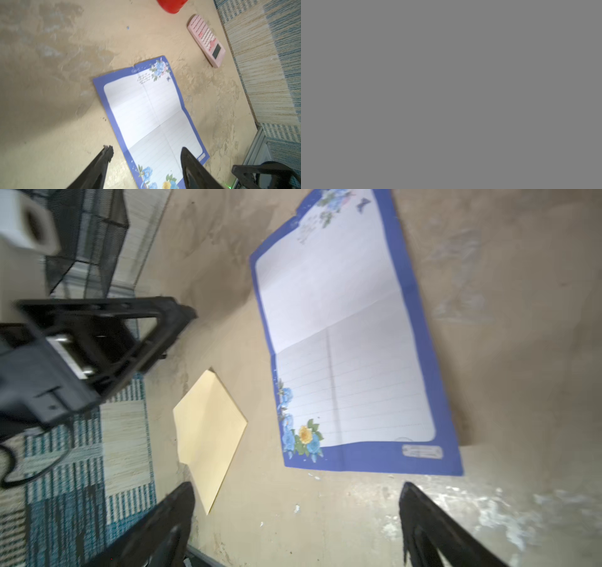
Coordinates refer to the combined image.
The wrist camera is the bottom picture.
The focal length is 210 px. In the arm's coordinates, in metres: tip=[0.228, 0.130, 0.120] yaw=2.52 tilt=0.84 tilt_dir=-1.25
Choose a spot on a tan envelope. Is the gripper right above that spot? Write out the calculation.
Tan envelope: pixel (209, 431)
Spot straight below the gripper: (388, 441)
Offset right in the picture ≈ -0.317 m
Offset up in the picture ≈ -0.045 m (measured in the arm's xy plane; from this camera angle, the point appears above the landing spot)
Picture right, in the arm's axes = (cos(yaw), sin(yaw)) = (cos(2.52), sin(2.52)) = (-0.813, 0.582)
Picture up, in the arm's axes = (-sin(yaw), cos(yaw)) = (-0.582, -0.813)
Move = offset right × picture right + offset up × picture up = -0.317 × (-0.813, 0.582) + (-0.045) × (-0.582, -0.813) = (0.284, -0.148) m
Goal = tip + move = (0.228, 0.130) + (0.284, -0.148) = (0.512, -0.018) m
Length of the move = √(0.284² + (-0.148)²) = 0.320 m
Lined up (within 0.02 m)? 0.320 ≥ 0.02, so no
